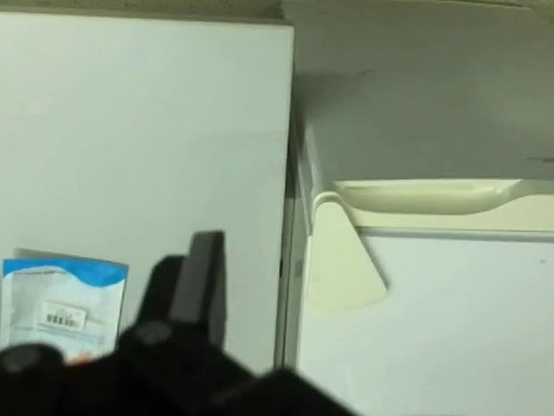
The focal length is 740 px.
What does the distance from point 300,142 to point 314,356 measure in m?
0.223

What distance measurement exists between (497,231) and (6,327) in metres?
0.573

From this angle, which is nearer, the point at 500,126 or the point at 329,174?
the point at 329,174

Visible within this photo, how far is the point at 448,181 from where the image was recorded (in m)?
0.655

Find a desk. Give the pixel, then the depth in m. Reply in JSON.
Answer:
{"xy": [45, 126], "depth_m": 0.776}

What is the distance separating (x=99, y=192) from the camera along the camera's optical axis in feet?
2.649

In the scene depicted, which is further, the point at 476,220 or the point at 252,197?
the point at 252,197

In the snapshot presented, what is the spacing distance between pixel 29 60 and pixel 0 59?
2.9 cm

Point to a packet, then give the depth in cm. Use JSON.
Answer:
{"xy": [62, 305], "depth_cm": 86.6}

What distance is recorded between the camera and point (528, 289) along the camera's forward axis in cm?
67.0

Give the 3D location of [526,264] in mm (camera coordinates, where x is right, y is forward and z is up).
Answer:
(221, 657, -50)

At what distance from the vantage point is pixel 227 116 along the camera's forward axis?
766 mm

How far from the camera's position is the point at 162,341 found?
4.52 inches

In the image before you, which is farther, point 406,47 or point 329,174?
point 406,47

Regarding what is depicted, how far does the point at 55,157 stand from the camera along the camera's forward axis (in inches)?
31.10

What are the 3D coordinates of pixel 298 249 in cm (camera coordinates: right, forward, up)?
(2.4, 82.7, -4.6)

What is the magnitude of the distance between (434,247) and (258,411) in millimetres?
572

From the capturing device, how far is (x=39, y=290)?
85.8 cm

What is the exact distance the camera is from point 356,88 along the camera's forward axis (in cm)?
88.5
